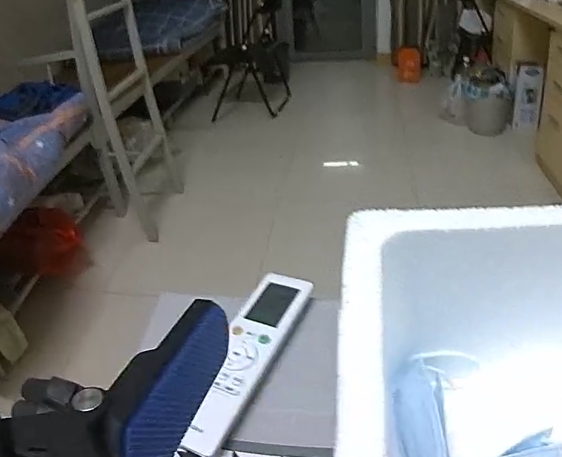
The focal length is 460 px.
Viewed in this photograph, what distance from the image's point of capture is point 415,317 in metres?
0.255

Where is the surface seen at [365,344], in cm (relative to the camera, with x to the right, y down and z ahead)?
(3.2, 4.6, 17.4)

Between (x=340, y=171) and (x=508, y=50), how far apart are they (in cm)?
123.0

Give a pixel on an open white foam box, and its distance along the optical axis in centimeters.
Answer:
(477,223), 22.4 centimeters

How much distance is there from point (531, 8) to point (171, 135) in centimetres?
214.5

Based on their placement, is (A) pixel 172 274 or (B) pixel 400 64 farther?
(B) pixel 400 64

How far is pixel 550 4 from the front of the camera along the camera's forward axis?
1.859m

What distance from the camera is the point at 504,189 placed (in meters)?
1.832

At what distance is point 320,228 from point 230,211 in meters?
0.420

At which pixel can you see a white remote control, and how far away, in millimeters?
[255,353], 358 millimeters

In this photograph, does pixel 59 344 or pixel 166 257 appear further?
pixel 166 257

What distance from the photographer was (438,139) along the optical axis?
7.511ft

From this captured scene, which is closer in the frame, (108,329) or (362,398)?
(362,398)

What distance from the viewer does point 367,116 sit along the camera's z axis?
2.633 m

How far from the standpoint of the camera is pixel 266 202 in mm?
1992

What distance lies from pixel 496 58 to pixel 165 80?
2196 mm

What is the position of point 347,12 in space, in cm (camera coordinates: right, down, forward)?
(48.4, -177.2, 344.6)

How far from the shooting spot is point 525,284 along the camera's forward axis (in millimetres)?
236

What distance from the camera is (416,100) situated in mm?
2760
